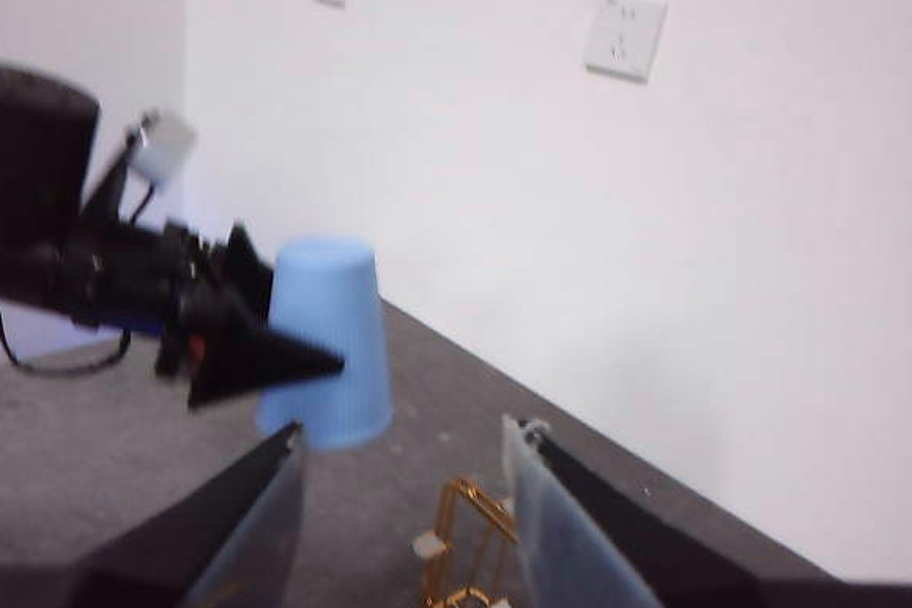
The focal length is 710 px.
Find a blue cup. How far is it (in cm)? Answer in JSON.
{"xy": [325, 296], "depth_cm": 36.6}
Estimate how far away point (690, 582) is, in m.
0.079
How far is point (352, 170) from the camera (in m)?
1.162
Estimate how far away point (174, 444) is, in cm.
82.0
